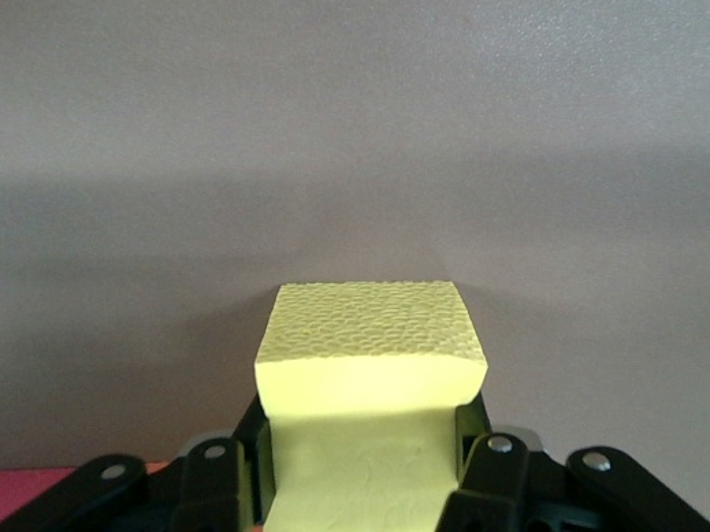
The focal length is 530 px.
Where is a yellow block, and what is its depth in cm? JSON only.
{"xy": [367, 367], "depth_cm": 12.4}
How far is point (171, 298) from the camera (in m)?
0.18
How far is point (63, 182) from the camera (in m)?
0.17
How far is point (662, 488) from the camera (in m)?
0.10
